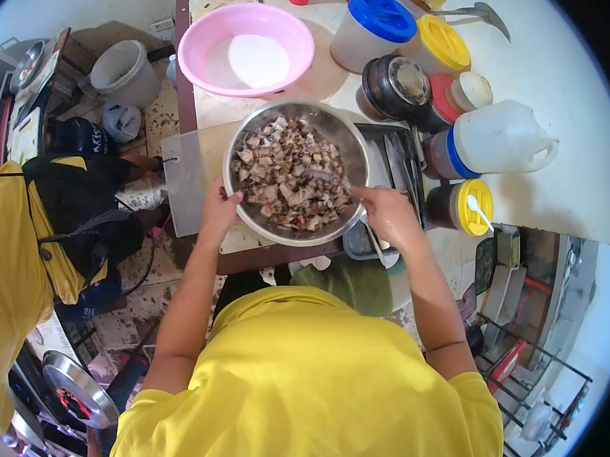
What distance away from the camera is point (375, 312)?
0.49m

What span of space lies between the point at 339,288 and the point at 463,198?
0.38 m

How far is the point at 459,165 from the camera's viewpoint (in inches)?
18.38

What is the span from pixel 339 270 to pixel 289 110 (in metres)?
0.43

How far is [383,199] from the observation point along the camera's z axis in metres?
0.33

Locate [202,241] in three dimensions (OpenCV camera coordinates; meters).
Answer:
(-0.157, 0.020, 0.337)

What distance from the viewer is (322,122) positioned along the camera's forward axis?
1.712 ft

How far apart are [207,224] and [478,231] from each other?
0.62 metres

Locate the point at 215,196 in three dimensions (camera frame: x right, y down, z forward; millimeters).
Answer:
(-147, -54, 366)

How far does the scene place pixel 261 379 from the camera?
159 millimetres

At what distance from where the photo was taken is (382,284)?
1.791 ft

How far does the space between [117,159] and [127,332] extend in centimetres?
126.5

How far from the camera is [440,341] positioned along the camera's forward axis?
298mm

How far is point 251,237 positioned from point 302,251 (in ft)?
0.41

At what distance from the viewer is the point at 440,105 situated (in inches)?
17.72

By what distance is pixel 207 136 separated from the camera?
1.577 ft

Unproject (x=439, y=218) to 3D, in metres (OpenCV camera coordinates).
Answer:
(0.422, -0.033, 0.645)
